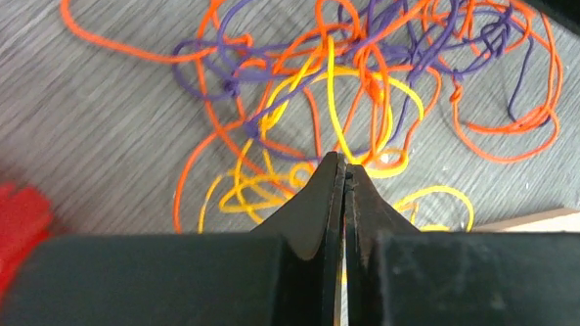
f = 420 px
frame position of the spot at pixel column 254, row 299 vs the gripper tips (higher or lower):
Lower.
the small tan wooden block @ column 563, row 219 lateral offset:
125 mm to the right.
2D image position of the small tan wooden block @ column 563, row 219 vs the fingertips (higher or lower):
Lower.
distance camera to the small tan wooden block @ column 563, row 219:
242 mm.
